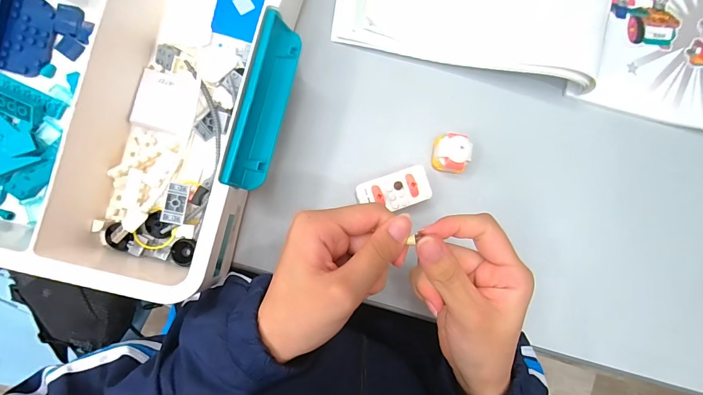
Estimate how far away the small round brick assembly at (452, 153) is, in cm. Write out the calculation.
Opposite edges: (431, 153), (472, 153)
Physical span ≈ 3.7 cm
Span in the image = 472 − 431 = 41 px
Focal length ≈ 360 px
Distance = focal length × physical span ÷ span in the image = 360 × 3.7 ÷ 41 = 32.5 cm
